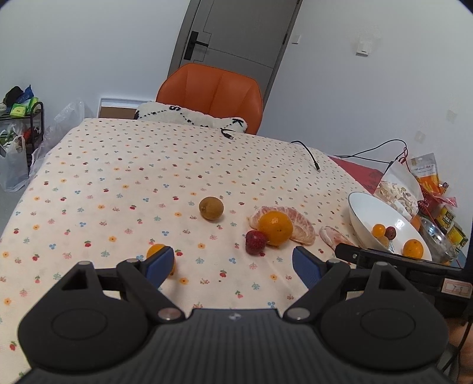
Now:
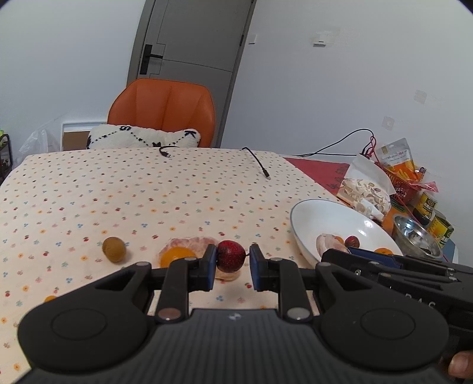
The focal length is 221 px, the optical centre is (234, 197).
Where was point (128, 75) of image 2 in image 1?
[172, 58]
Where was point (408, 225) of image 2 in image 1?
[430, 229]
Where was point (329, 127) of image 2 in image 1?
[364, 134]
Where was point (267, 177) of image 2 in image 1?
[318, 170]
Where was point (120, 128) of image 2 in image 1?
[170, 108]
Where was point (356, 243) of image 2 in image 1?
[393, 233]
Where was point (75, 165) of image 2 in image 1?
[143, 133]
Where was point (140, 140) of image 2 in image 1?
[189, 122]
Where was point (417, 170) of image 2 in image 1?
[441, 185]
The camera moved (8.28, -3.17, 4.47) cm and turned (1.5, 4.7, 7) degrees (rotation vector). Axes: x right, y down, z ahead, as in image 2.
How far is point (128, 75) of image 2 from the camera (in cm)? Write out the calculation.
Match in image 1: (172, 58)
Lens distortion: too large to triangulate
Estimated depth ≈ 129.5 cm
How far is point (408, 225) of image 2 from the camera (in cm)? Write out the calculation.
Match in image 1: (430, 229)
Lens distortion: too large to triangulate
Estimated depth ≈ 38.5 cm
